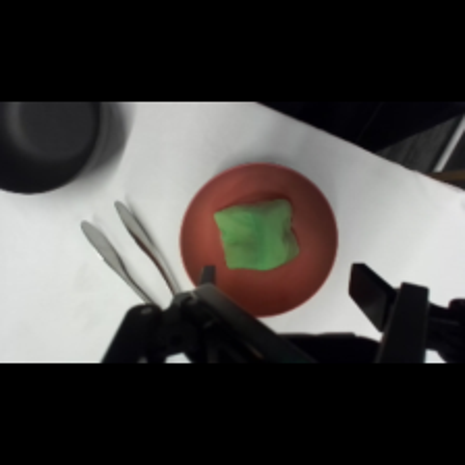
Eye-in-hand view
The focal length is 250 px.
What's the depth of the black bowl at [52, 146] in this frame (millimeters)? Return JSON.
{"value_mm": 312}

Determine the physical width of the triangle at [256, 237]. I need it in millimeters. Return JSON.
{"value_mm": 85}

